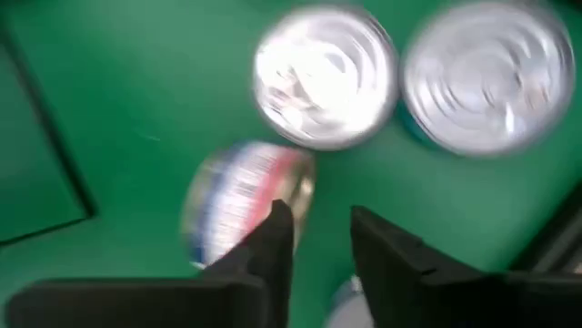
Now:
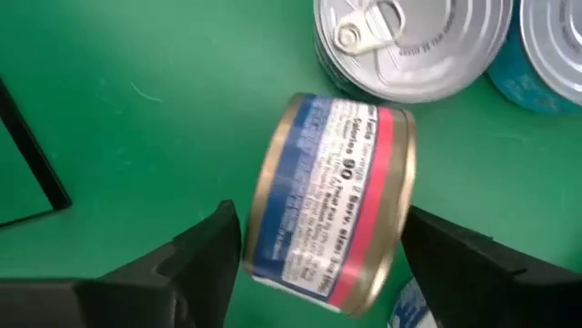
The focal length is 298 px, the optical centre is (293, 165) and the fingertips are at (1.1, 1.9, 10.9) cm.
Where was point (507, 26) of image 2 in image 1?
[394, 97]
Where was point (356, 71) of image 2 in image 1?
[286, 126]
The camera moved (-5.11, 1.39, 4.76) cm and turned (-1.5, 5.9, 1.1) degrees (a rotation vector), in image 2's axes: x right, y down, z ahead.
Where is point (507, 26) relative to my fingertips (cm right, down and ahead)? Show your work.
Same point in image 1: (394, 97)
Lens distortion: small
Corrected for the turn = (394, 97) rotated by (1.5, -5.9, -1.1) degrees = (360, 89)
Shift in x = 360 − 507 = -147 px
Pixels from centre = 360 − 293 = 67 px
Depth = (focal length × move right − pixels from centre × move ahead) ÷ shift = (298 × (-5.11) − 67 × 4.76) ÷ (-147) = (-1522.78 − 318.92) ÷ (-147) = -1841.7 ÷ (-147) = 12.5 cm
Right of the camera = (x − centre x) × depth ÷ focal length = (507 − 293) × 12.5 ÷ 298 = 9.0 cm
Down from the camera = (y − centre y) × depth ÷ focal length = (26 − 165) × 12.5 ÷ 298 = -5.8 cm
Offset = (right, down, depth) − fingertips = (9.0, -5.8, 12.5) − (1.1, 1.9, 10.9) = (7.9, -7.7, 1.6) cm
Between the fingers? no
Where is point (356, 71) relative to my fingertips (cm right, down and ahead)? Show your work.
Same point in image 1: (286, 126)
Lens distortion: small
Corrected for the turn = (286, 126) rotated by (1.5, -5.9, -1.1) degrees = (254, 118)
Shift in x = 254 − 356 = -102 px
Pixels from centre = 254 − 293 = -39 px
Depth = (focal length × move right − pixels from centre × move ahead) ÷ shift = (298 × (-5.11) − (-39) × 4.76) ÷ (-102) = (-1522.78 − (-185.64)) ÷ (-102) = -1337.14 ÷ (-102) = 13.1 cm
Right of the camera = (x − centre x) × depth ÷ focal length = (356 − 293) × 13.1 ÷ 298 = 2.8 cm
Down from the camera = (y − centre y) × depth ÷ focal length = (71 − 165) × 13.1 ÷ 298 = -4.1 cm
Offset = (right, down, depth) − fingertips = (2.8, -4.1, 13.1) − (1.1, 1.9, 10.9) = (1.7, -6.0, 2.2) cm
Between the fingers? no
